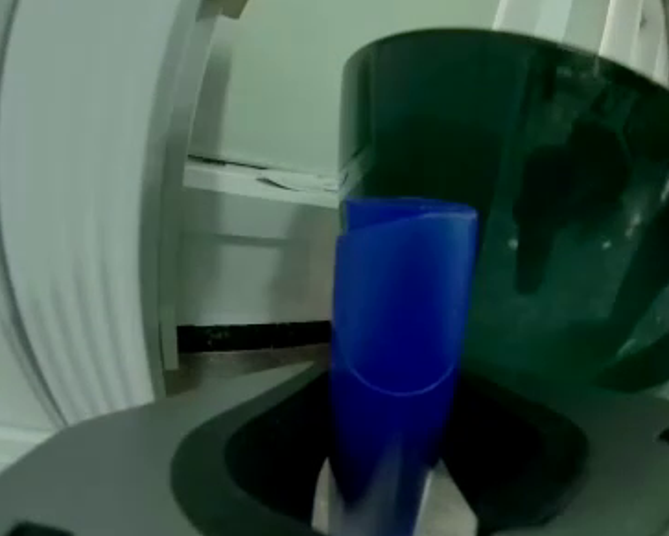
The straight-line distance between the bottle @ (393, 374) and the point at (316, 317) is 72.9 centimeters.
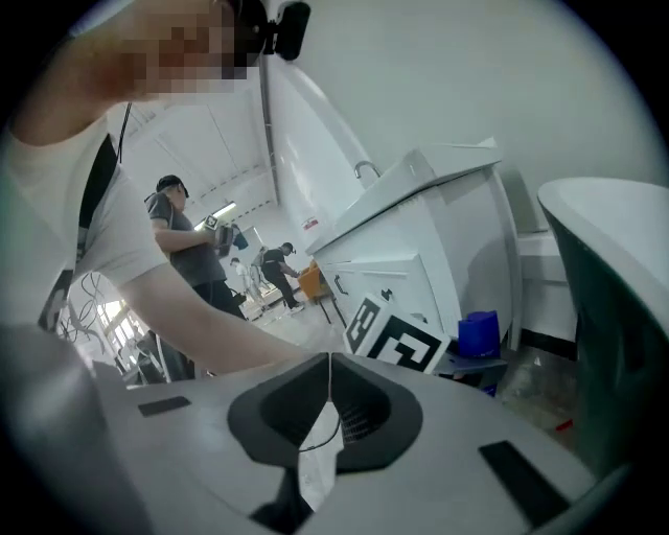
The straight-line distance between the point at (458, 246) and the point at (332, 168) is 128.6 centimeters.
